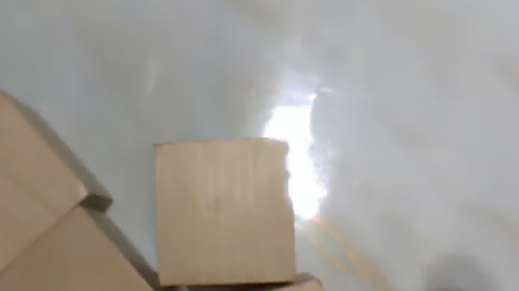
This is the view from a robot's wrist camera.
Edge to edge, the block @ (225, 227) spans 1.8 inches.
